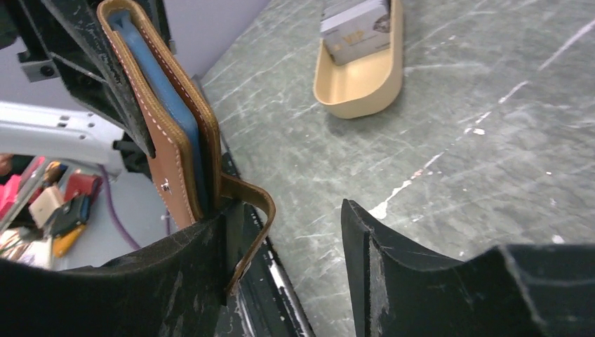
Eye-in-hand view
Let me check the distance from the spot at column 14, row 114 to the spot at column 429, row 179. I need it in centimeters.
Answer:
Approximately 46.7 cm.
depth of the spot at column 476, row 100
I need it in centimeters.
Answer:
The depth is 30.7 cm.
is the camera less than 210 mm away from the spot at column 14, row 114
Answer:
nope
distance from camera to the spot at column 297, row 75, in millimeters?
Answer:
Close to 484 mm.
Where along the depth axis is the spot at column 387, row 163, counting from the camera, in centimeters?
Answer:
Close to 33.6 cm.
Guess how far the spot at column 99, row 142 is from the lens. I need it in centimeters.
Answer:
Maybe 36.6 cm.
